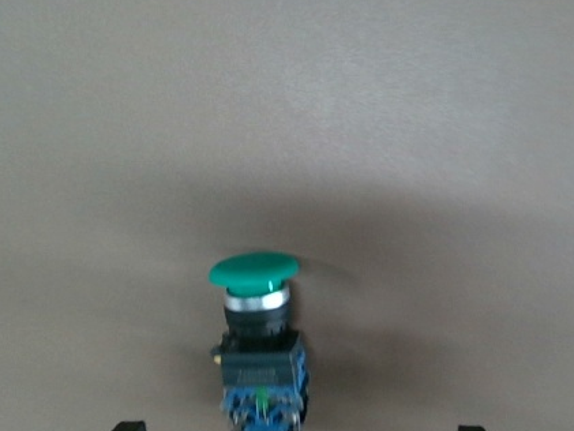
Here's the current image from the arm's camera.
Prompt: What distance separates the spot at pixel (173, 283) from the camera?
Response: ~263 millimetres

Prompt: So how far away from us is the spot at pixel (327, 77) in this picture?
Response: ~240 millimetres

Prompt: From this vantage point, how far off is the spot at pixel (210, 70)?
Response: ~248 millimetres

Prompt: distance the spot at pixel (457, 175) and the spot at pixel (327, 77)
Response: ~73 millimetres

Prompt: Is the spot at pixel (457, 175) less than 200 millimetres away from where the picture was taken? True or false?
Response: False

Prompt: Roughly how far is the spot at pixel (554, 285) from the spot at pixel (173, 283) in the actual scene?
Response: ~182 millimetres

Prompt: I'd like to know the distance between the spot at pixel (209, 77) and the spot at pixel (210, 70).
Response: ~3 millimetres

